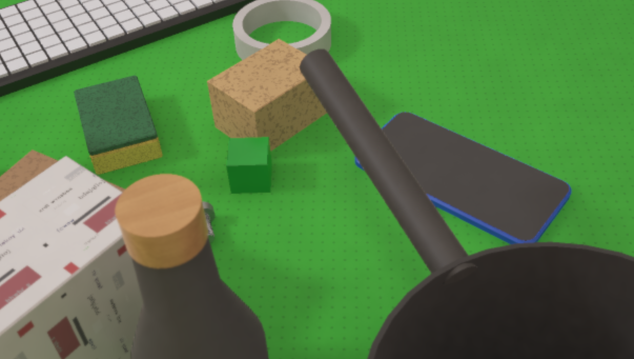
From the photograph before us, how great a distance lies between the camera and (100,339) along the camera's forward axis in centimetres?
34.9

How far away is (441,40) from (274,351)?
0.374 metres

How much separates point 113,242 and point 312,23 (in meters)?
0.460

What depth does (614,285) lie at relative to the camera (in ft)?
1.297

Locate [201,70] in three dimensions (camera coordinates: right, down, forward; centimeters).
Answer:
(-10.9, -10.3, 70.0)

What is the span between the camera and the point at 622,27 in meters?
0.724

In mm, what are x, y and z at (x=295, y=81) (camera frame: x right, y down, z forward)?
(-17, -79, 599)

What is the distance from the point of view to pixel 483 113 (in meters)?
0.641

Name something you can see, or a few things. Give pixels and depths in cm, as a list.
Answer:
- phone [477, 180]: 57.2 cm
- block [249, 165]: 56.1 cm
- sponge [117, 124]: 60.4 cm
- keyboard [98, 20]: 73.5 cm

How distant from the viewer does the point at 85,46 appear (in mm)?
706

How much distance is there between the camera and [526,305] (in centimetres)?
42.3

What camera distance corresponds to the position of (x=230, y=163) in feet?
1.843

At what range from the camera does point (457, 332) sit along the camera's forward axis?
0.427 meters
